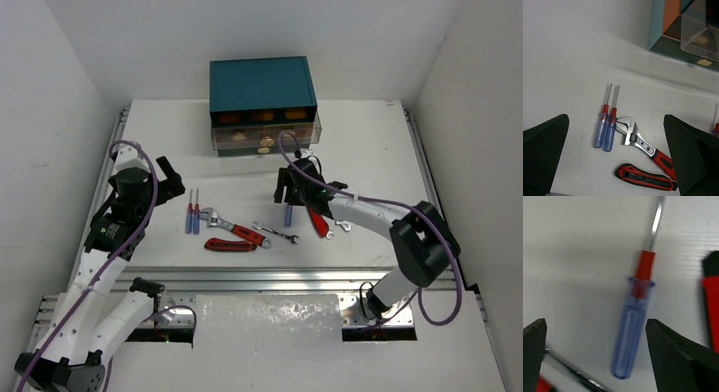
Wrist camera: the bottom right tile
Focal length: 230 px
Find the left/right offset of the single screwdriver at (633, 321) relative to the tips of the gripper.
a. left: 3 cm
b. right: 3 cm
b
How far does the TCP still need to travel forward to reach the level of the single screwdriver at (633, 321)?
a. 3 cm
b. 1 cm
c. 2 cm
a
